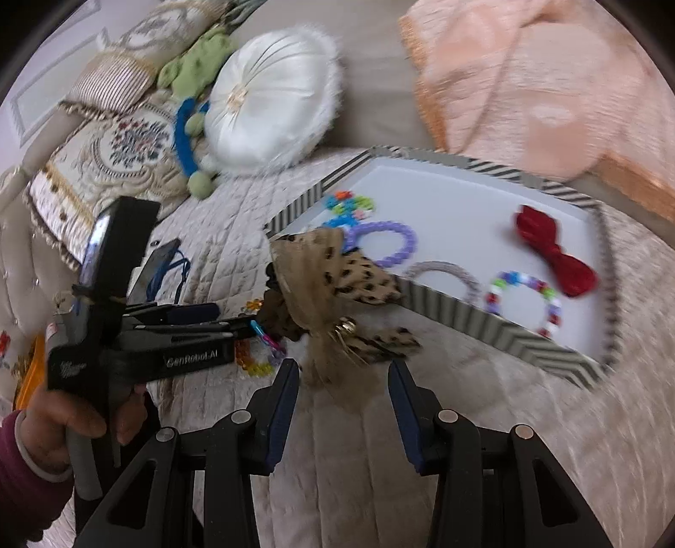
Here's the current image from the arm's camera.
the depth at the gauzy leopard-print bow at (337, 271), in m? That's 0.146 m.
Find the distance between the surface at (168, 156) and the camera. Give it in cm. Somewhere near 52.3 cm.
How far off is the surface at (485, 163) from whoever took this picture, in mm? Its depth is about 275 mm.
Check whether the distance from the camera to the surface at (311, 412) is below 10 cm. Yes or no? no
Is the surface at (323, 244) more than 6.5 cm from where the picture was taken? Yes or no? yes
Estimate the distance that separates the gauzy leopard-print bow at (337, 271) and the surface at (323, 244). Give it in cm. Approximately 1.7 cm.
